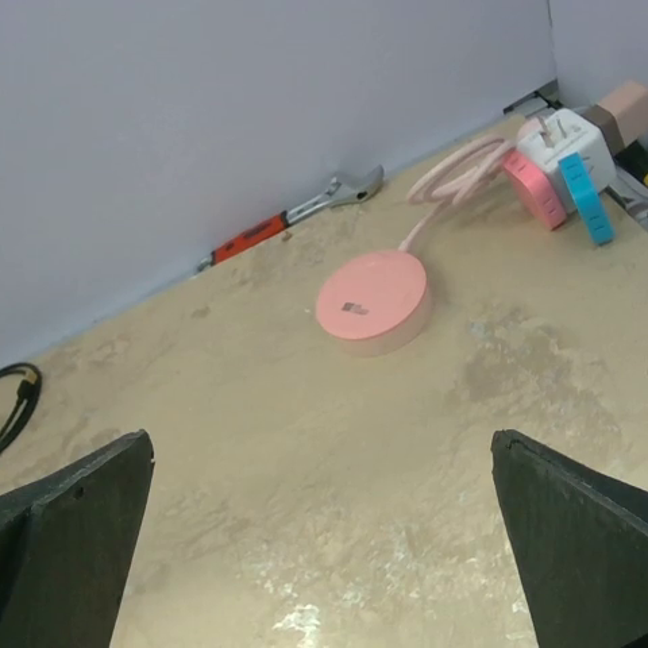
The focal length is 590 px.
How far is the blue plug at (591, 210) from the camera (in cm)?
47.4
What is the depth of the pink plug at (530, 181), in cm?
48.9
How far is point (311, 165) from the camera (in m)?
0.674
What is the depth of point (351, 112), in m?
0.642
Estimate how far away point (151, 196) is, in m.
0.661
